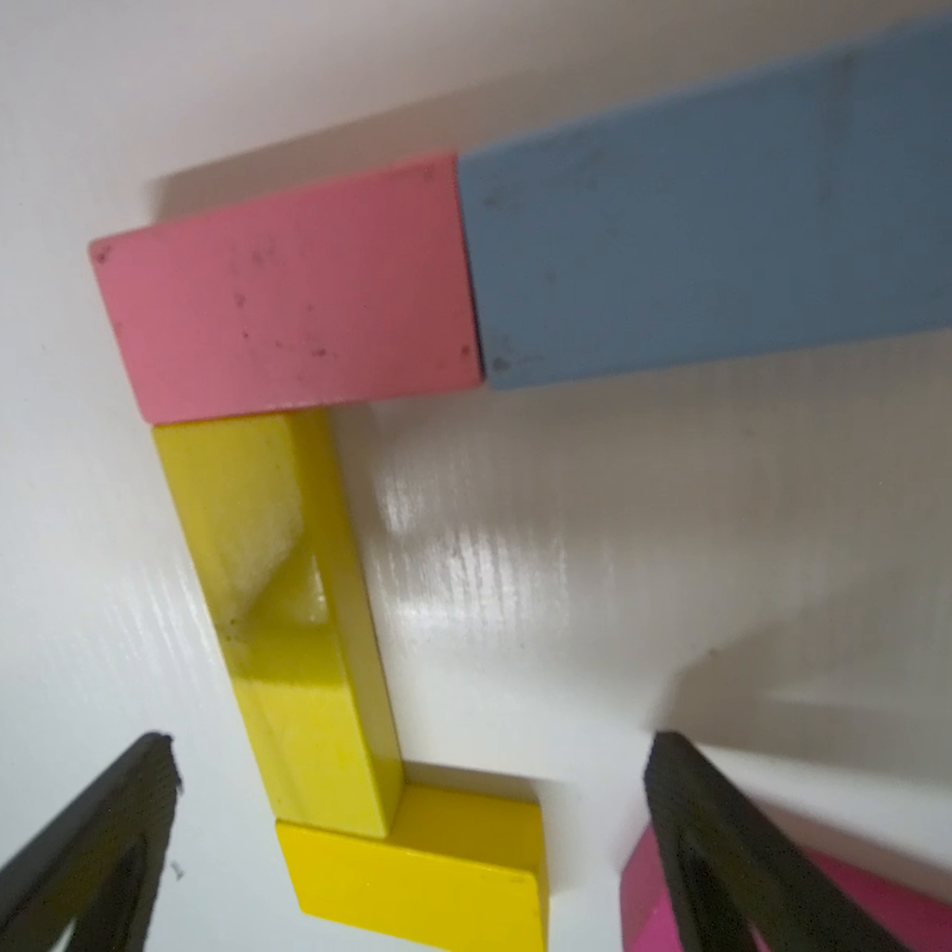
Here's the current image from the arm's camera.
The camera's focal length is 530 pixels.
In the left-right direction, how far is the long yellow block seen at 296,627 from the fingers? Use m. Number only. Use signs: + is right.
Answer: -0.021
Which side of the fingers is the pink block seen at 296,297 on, and how far over? Use m. Number only. Use signs: + is right.
Answer: -0.016
How far is it from the fingertips to the short yellow block seen at 426,873? Use m. Number only.
Answer: 0.035
